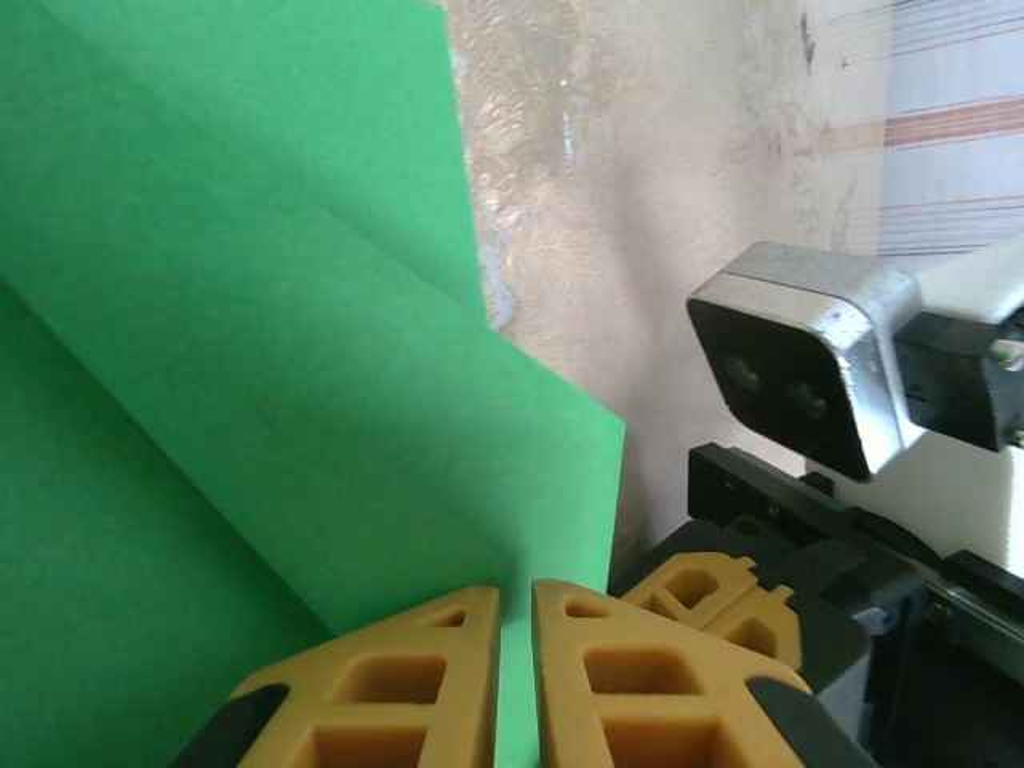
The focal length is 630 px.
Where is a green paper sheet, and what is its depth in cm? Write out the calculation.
Pixel: (381, 447)
Endpoints: (194, 483), (379, 251)
Apparent size = sqrt((379 - 194)**2 + (483 - 251)**2) = 297 px
Actual size ~ 3.7 cm
Depth = focal length * actual size / apparent size = 630 * 3.7 / 297 = 7.8 cm
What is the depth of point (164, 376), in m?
0.066
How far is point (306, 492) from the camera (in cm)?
7.8
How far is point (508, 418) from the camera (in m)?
0.101
